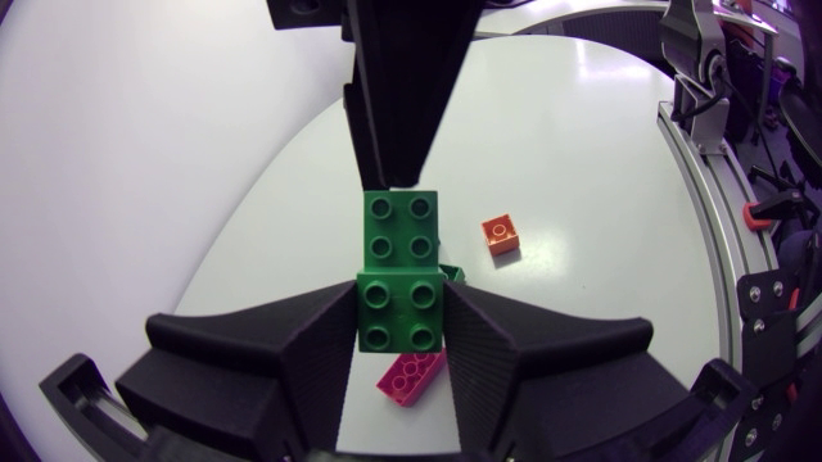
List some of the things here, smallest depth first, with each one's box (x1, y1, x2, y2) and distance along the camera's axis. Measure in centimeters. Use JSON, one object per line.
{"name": "red toy brick", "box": [376, 348, 446, 407], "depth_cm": 21.8}
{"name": "orange toy brick", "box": [482, 214, 519, 255], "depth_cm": 27.4}

